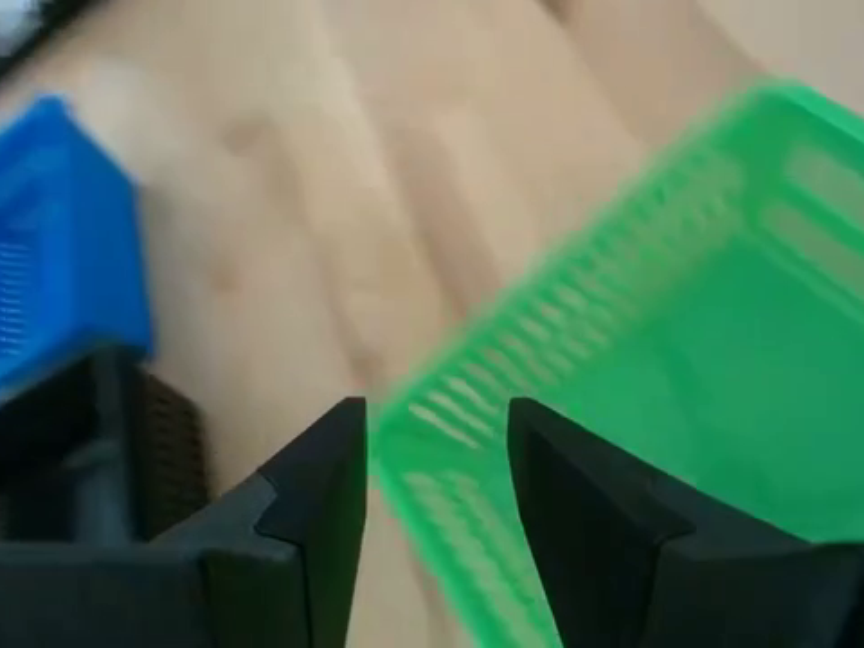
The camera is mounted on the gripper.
Please say if the green basket seen at (x=704, y=362) is on the left or right of the tool. Answer: Right
In gripper-forward terms, how far away is the green basket seen at (x=704, y=362) from the tips, in millimeters? A rough figure will do. Answer: 75mm
